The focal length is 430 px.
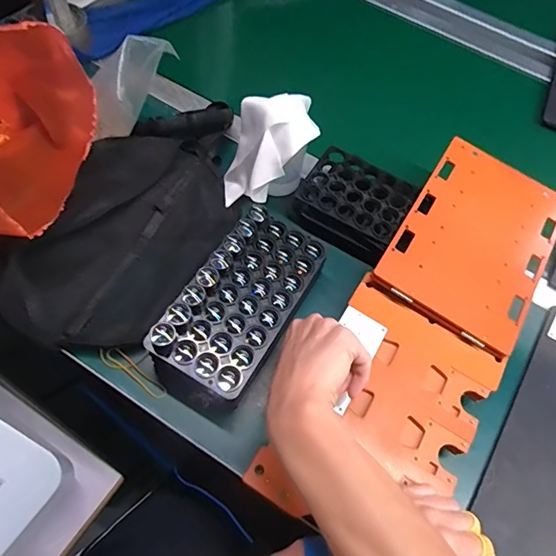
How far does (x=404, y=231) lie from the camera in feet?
1.57

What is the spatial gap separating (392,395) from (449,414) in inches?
2.26

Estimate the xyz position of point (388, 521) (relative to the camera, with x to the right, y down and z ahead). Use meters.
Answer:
(0.066, 0.145, 0.256)

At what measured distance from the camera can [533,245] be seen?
49.0cm

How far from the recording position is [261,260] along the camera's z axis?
456 millimetres

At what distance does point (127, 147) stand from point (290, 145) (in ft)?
0.71

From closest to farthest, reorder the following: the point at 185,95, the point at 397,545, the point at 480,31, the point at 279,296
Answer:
the point at 397,545
the point at 279,296
the point at 185,95
the point at 480,31

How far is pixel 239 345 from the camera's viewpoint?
1.332 feet

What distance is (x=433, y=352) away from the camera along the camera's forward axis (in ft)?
1.46

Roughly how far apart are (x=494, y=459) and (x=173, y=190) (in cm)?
45.5

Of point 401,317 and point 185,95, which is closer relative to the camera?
point 401,317

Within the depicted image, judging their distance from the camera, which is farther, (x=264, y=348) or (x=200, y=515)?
(x=200, y=515)

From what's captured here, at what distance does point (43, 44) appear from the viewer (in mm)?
446

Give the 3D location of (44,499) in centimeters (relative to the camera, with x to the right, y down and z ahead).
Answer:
(-26.3, 25.0, 49.0)

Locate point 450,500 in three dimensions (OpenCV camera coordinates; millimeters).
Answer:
(146, 189, 364)

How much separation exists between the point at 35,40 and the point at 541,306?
62.8cm

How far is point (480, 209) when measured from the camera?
19.88 inches

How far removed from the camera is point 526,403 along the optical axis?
462 millimetres

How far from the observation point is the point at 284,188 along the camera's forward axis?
1.817ft

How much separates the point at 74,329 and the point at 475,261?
0.43 meters

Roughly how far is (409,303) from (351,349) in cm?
13.7

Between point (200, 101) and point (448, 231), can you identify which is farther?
point (200, 101)

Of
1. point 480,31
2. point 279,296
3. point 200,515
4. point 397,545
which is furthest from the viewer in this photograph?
point 480,31
